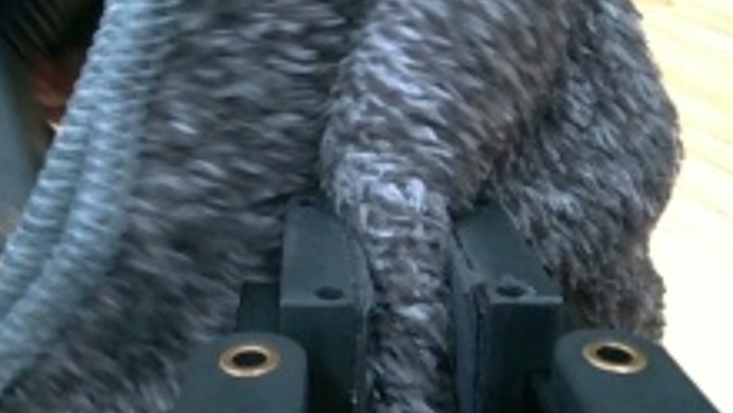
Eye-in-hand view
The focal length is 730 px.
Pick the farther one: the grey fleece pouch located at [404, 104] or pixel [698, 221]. pixel [698, 221]
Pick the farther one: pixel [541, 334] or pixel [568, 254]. pixel [568, 254]
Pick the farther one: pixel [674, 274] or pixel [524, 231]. pixel [674, 274]
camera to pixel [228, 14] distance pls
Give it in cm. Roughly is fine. about 9 cm
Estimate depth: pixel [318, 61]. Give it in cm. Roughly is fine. about 9 cm
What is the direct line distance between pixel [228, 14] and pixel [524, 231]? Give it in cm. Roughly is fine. about 5 cm
